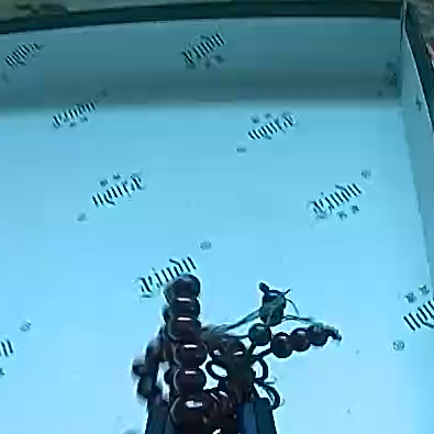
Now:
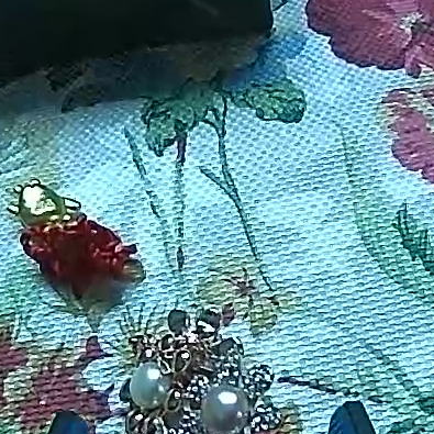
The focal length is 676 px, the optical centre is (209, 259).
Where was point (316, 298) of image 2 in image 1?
out of view
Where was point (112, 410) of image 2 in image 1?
out of view
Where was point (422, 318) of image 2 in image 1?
out of view
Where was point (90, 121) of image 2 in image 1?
out of view
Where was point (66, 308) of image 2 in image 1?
out of view
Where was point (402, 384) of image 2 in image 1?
out of view
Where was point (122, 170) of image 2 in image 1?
out of view
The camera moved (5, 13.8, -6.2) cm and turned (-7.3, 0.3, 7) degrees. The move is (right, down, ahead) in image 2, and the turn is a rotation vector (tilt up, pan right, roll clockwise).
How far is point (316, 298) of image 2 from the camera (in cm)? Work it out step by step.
Same point in image 1: out of view, so can't triangulate
Depth ~ 15.2 cm
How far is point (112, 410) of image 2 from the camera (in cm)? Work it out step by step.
Same point in image 1: out of view, so can't triangulate
Depth ~ 14.6 cm
